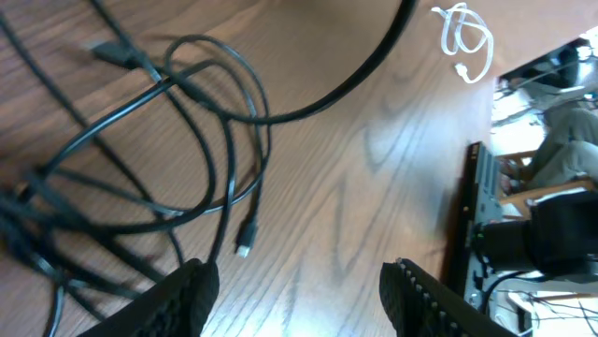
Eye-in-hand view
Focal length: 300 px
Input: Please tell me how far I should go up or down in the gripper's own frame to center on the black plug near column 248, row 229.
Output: 0.085 metres down
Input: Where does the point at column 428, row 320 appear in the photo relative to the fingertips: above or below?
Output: below
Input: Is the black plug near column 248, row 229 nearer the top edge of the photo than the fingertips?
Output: yes
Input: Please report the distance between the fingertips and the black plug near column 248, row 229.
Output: roughly 0.165 metres
